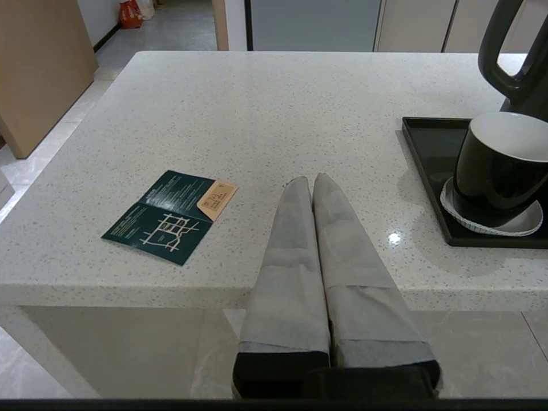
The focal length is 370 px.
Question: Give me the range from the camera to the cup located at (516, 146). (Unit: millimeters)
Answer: 360 millimeters

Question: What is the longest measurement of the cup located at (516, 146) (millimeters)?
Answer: 120 millimeters

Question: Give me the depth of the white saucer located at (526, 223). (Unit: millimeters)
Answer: 382 millimeters

